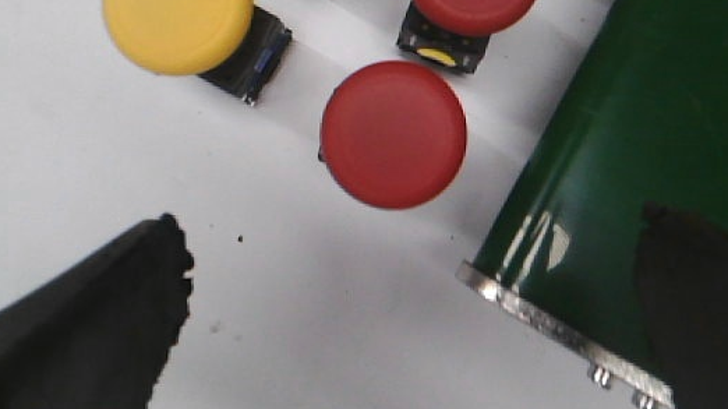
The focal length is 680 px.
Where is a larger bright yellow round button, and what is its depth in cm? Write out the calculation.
Pixel: (179, 4)
Opposite edges: (103, 2), (253, 2)
Apparent span = 253 − 103 = 150 px
True span ≈ 3.7 cm
Distance = focal length × true span ÷ apparent span = 680 × 3.7 ÷ 150 = 16.8 cm
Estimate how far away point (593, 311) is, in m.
0.178
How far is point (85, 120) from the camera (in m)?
0.246
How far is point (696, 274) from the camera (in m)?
0.096
